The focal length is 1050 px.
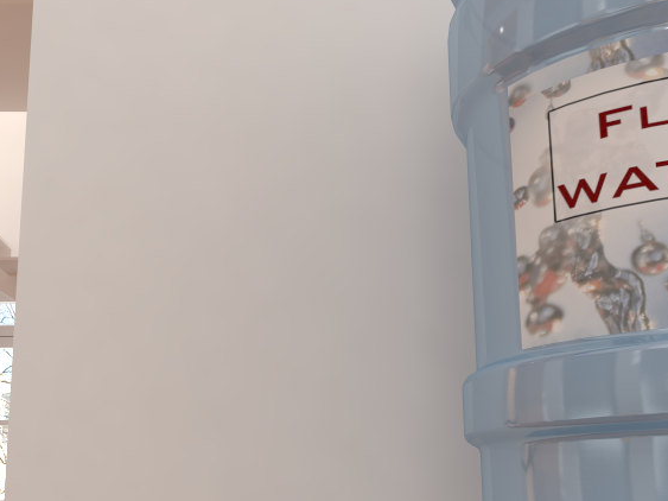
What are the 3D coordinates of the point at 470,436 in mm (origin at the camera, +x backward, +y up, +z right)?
(-675, -119, 87)

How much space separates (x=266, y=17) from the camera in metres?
1.01

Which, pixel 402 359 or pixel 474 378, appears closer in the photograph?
pixel 474 378

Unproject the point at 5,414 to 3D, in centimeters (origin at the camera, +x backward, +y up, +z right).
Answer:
(-923, -144, -288)

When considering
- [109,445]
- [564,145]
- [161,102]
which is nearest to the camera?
[564,145]

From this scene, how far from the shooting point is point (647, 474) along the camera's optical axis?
1.79 feet

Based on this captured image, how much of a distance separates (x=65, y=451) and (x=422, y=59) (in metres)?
0.49

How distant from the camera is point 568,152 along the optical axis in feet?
2.00

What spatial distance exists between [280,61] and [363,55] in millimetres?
80

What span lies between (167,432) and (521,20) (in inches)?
19.0

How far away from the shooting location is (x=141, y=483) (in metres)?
0.91

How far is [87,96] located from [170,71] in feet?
0.27

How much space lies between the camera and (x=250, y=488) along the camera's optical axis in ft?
2.98

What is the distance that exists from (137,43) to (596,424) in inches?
24.4

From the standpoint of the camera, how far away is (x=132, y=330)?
0.94 meters

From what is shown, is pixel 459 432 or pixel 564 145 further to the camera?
pixel 459 432

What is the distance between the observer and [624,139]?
0.58 metres

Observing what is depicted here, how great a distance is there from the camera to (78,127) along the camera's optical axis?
98 centimetres

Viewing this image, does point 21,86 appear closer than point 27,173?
No

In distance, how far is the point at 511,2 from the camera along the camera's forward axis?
65cm

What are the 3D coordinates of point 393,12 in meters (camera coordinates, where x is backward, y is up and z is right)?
(-1.02, 0.23, 0.06)

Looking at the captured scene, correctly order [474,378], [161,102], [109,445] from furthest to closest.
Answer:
[161,102]
[109,445]
[474,378]

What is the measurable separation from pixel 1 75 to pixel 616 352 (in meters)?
5.77
